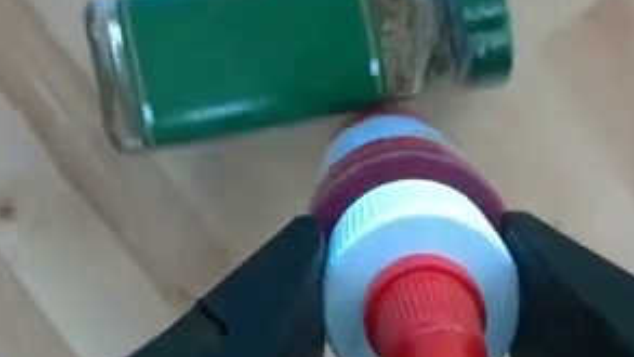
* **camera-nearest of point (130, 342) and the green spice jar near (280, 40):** The green spice jar near (280, 40).
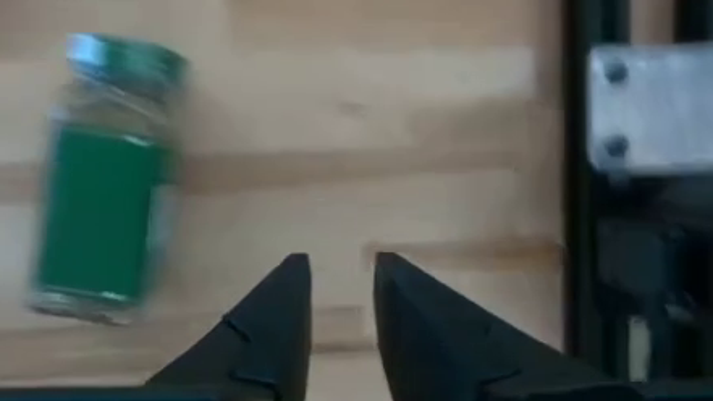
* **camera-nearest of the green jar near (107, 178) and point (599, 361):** The green jar near (107, 178).
